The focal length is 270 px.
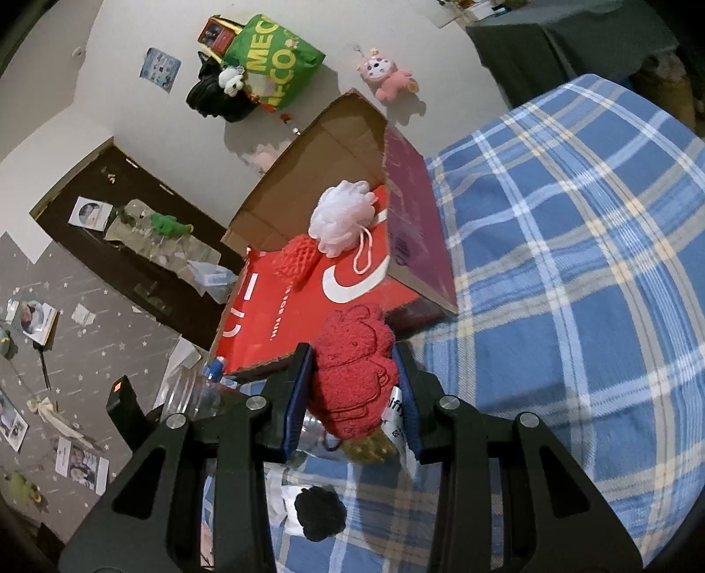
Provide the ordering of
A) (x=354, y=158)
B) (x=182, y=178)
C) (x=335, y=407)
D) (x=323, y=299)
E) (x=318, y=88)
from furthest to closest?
(x=182, y=178)
(x=318, y=88)
(x=354, y=158)
(x=323, y=299)
(x=335, y=407)

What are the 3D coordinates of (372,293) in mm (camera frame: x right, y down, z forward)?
(21, 12, 265)

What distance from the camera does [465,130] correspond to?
1060mm

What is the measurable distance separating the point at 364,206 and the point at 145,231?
158.9cm

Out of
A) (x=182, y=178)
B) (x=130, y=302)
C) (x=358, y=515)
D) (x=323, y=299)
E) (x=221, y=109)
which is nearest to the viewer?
(x=358, y=515)

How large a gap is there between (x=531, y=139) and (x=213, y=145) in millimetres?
1575

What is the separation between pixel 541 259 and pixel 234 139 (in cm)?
153.6

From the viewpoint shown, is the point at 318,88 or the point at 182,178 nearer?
the point at 318,88

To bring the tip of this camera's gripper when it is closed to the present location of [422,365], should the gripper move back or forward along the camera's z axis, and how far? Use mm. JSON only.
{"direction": "forward", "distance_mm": 47}

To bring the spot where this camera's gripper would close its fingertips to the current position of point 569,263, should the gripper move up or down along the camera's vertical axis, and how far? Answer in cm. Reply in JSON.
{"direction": "up", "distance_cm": 4.7}

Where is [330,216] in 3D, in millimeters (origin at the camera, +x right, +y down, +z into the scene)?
(-23, -76, 311)

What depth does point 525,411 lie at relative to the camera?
10.8 cm

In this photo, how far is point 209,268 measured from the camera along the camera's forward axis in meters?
1.429

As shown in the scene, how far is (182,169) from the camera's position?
1.409m

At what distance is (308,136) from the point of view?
1.115 ft

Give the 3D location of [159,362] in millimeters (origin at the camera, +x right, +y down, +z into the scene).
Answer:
(-969, 413, 1088)

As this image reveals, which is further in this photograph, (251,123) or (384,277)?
(251,123)

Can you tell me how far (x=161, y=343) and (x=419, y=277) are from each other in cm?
144.5

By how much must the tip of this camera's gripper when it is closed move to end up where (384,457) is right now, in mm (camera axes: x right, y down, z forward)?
(21, 78, 20)

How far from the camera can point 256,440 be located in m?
0.061

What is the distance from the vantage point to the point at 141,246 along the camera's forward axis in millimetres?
1238

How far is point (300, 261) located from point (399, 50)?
107.7cm

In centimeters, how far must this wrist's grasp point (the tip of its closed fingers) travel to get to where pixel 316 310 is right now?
20.3

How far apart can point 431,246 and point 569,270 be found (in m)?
0.103

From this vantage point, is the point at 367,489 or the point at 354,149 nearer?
the point at 367,489

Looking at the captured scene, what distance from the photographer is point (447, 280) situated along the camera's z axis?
0.189 metres

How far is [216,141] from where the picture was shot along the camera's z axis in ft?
4.117
